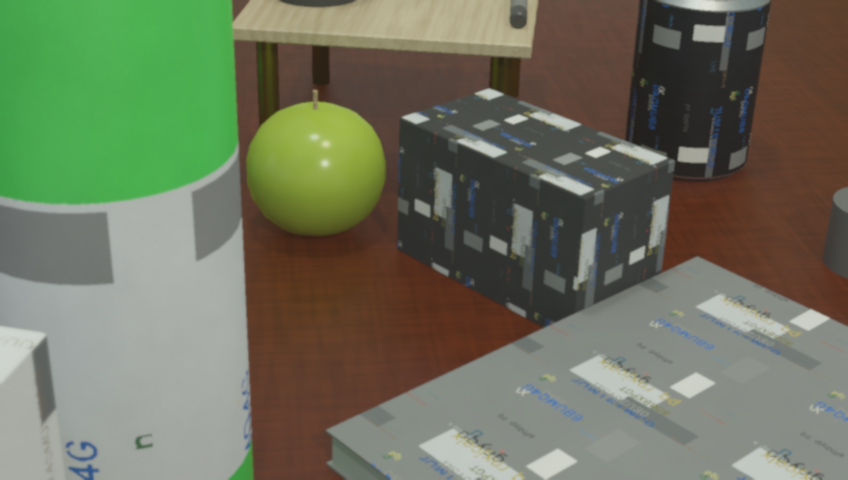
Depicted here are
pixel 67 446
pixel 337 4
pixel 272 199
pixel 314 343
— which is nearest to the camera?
pixel 67 446

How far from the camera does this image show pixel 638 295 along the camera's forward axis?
612 mm

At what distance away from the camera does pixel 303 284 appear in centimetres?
64.8

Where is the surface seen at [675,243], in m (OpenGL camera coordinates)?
(0.135, -0.002, -0.697)

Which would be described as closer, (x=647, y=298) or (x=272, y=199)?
(x=647, y=298)

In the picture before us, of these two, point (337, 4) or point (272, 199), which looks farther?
point (337, 4)

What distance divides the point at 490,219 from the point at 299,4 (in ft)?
0.65

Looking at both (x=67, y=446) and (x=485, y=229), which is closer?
(x=67, y=446)

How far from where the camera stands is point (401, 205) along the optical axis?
2.190 feet

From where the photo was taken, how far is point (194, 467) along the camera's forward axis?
429mm

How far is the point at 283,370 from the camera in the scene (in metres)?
0.58

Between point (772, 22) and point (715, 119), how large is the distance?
13.22 inches

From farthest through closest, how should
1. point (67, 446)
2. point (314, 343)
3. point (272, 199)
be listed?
point (272, 199), point (314, 343), point (67, 446)

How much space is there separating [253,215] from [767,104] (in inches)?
14.80

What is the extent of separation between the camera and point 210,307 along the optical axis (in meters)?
0.41

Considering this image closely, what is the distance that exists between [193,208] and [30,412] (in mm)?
115

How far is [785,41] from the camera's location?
3.286 ft

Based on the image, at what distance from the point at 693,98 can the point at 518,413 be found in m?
0.29

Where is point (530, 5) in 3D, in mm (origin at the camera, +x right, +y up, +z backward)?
(61, 135, -747)

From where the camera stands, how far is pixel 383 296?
0.64 metres

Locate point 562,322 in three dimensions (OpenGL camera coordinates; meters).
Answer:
(0.063, -0.037, -0.588)

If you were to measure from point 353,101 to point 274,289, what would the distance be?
25.6 centimetres

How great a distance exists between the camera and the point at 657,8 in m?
0.73
